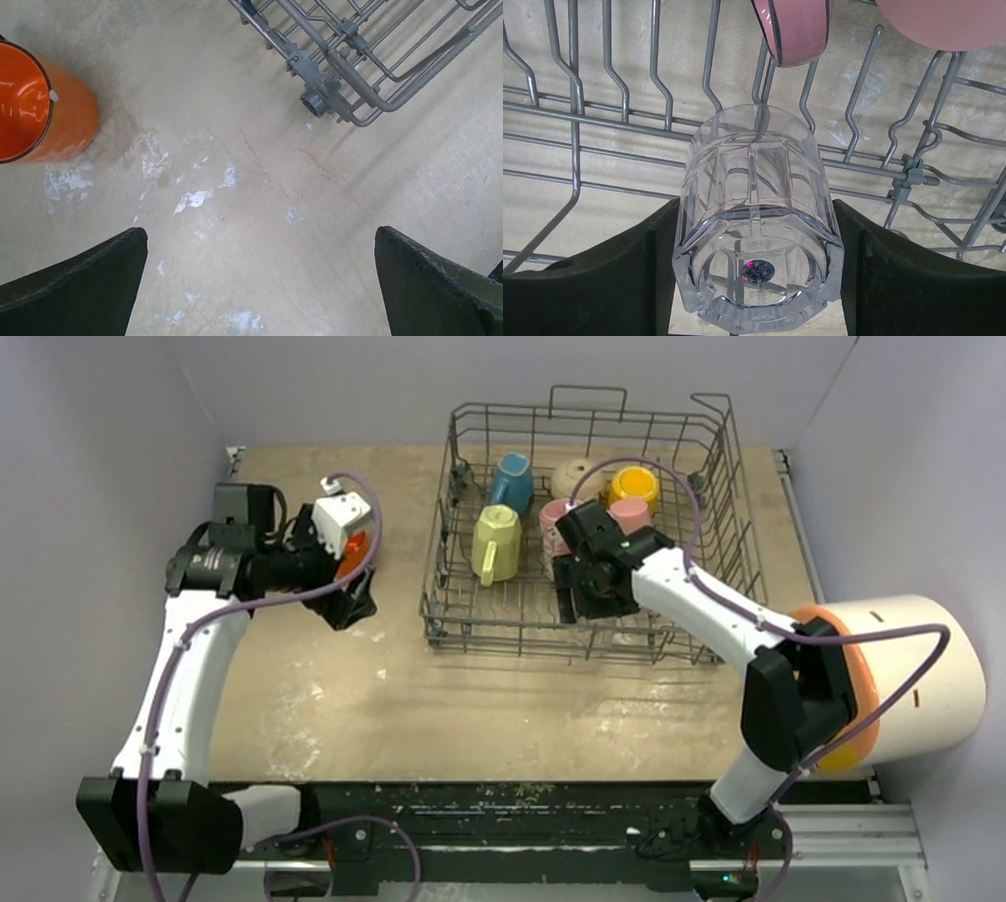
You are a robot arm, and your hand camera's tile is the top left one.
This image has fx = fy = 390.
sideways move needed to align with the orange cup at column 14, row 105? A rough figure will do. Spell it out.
left: two hundred twenty-nine millimetres
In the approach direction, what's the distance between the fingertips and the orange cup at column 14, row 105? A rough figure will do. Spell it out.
one hundred ninety-four millimetres
